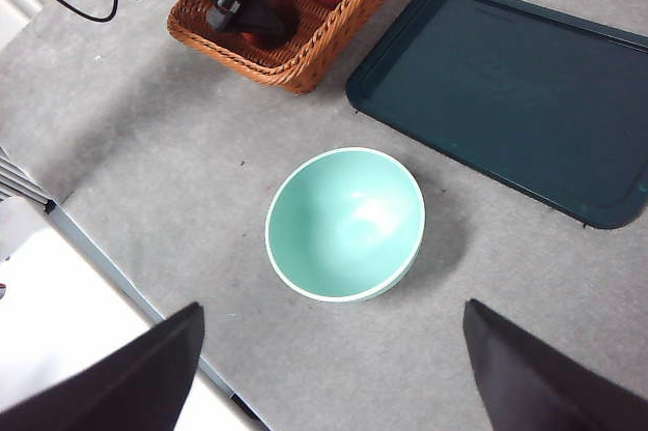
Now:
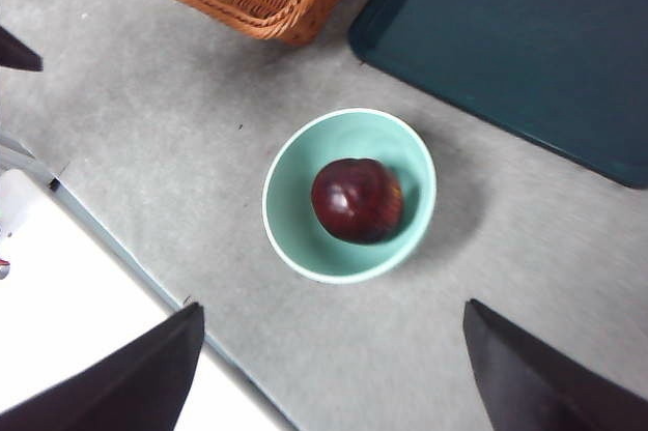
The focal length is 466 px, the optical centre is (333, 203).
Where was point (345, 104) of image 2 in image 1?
[342, 145]
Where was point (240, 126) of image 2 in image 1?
[241, 163]
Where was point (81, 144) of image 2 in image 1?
[86, 174]
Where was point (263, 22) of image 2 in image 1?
[271, 70]
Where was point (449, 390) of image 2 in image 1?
[432, 410]
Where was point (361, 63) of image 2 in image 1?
[356, 111]
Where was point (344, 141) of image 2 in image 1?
[342, 177]
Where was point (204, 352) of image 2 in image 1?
[197, 375]
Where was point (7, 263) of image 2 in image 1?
[3, 286]
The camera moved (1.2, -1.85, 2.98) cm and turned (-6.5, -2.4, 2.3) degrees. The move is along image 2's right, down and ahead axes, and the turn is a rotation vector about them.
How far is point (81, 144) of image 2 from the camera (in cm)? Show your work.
Same point in image 1: (86, 174)
Lens distortion: small
With the camera's turn undone = (86, 174) rotated by (6.5, 2.4, -2.3) degrees = (106, 131)
Parallax in x = 106 - 81 = 25 px
Pixels from centre = 106 - 333 = -227 px
Depth = (focal length × move right - pixels from centre × move ahead) / parallax = (466 × 1.2 - (-227) × 2.98) / 25 = (559.2 - (-676.46)) / 25 = 1235.66 / 25 = 49.4 cm
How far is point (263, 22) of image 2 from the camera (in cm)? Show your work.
Same point in image 1: (271, 70)
Lens distortion: small
With the camera's turn undone = (271, 70) rotated by (6.5, 2.4, -2.3) degrees = (282, 14)
Parallax in x = 282 - 263 = 19 px
Pixels from centre = 282 - 333 = -51 px
Depth = (focal length × move right - pixels from centre × move ahead) / parallax = (466 × 1.2 - (-51) × 2.98) / 19 = (559.2 - (-151.98)) / 19 = 711.18 / 19 = 37.4 cm
